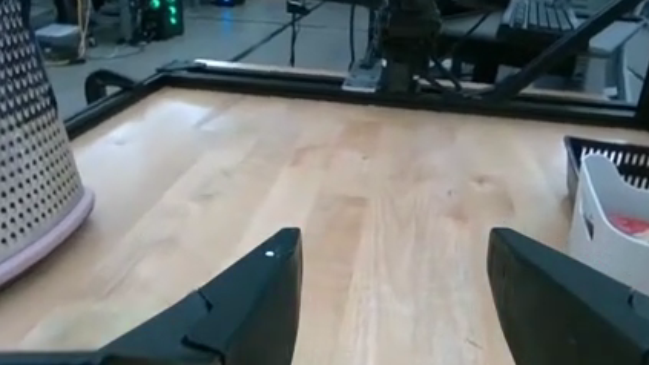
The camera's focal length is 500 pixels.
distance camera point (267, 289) Approximately 0.078 m.
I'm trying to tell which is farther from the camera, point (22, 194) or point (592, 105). It's point (592, 105).
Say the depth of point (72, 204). Around 0.396 m.
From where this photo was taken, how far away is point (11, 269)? The depth is 0.334 m.
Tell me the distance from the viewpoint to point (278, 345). Looks like 0.086 m.
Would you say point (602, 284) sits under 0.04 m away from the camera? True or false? false
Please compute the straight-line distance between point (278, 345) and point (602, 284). About 0.053 m apart.
